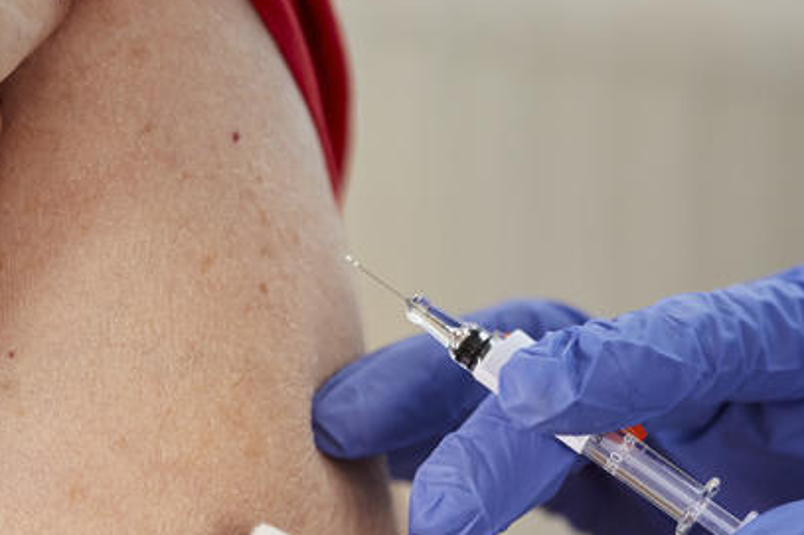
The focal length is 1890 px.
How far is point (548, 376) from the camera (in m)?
0.379
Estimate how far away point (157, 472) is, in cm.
35.2
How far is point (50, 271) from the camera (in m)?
0.357
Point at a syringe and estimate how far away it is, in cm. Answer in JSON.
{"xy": [597, 449], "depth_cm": 40.1}
